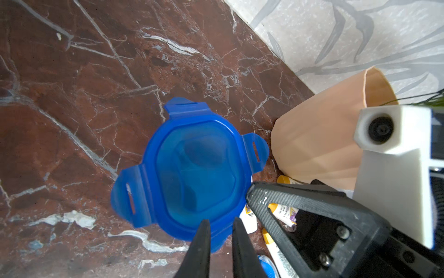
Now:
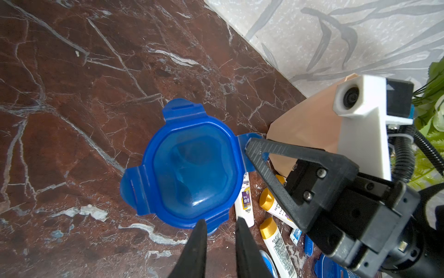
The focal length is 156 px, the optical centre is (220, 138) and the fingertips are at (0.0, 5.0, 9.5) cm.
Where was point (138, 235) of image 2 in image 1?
[130, 243]
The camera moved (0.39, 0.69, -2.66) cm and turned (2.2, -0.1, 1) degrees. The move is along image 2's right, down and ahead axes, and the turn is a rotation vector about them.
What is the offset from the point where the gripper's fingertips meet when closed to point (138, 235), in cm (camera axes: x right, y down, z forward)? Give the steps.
Match in image 1: (130, 243)
Lens distortion: small
Corrected for the turn = (130, 243) rotated by (-2.2, 0.1, -1) degrees = (130, 253)
Parallax in y = 253 - 235 = 18 px
Pixels from centre = 253 - 138 = 115 px
Depth = (focal length * move down - pixels from centre * move ahead) / parallax = (156 * 0.69 - 115 * (-2.66)) / 18 = (107.64 - (-305.9)) / 18 = 413.54 / 18 = 23.0 cm
Right of the camera ~ -12.2 cm
Down from the camera ~ 13.4 cm
Offset = (right, down, depth) - fingertips = (-12.2, 13.4, 23.0) - (0.0, 5.0, 9.5) = (-12.2, 8.4, 13.5) cm
Is that point where the fingertips would close? no
